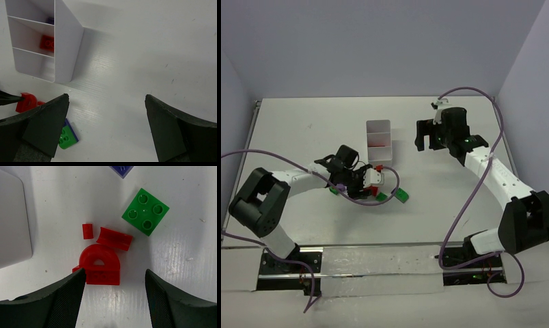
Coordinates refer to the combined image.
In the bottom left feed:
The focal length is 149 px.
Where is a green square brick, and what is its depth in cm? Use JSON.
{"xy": [145, 212], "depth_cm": 13.2}
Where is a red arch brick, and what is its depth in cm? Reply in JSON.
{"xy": [99, 266], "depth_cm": 15.4}
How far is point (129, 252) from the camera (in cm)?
15.9
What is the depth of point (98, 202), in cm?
15.3
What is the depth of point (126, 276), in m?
0.16
